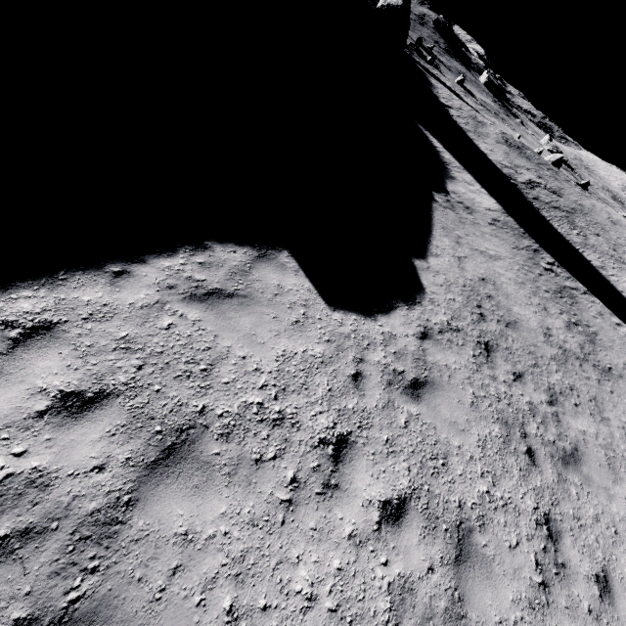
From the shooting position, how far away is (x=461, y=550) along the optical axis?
434 centimetres

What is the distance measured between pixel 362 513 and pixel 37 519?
3420mm

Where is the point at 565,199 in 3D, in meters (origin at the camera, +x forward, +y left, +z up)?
(23.44, -18.93, 8.53)

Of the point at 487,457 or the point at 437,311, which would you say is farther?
the point at 437,311

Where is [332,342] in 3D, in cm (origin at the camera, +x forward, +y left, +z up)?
(579, -35, -55)

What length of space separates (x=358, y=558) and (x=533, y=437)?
5.23 meters

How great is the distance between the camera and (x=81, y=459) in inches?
124

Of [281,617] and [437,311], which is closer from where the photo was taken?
[281,617]

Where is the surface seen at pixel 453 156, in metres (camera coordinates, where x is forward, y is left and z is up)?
(19.20, -8.61, 9.57)

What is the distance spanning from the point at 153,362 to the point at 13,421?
4.56 feet

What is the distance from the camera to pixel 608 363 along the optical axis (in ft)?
37.1

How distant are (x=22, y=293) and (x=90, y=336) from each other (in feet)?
3.24

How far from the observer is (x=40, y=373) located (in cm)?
346

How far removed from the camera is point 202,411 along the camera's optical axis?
3.97 m

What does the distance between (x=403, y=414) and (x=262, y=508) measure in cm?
290

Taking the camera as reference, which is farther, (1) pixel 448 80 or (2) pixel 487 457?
(1) pixel 448 80

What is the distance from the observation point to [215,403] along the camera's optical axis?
4105 mm

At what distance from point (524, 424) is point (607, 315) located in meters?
11.6

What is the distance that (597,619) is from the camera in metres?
4.62

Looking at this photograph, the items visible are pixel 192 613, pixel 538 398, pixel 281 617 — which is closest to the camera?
pixel 192 613

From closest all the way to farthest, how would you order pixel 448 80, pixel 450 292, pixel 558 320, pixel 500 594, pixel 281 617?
1. pixel 281 617
2. pixel 500 594
3. pixel 450 292
4. pixel 558 320
5. pixel 448 80

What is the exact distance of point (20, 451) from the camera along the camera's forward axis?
299 centimetres

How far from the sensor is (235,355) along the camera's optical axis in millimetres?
4699
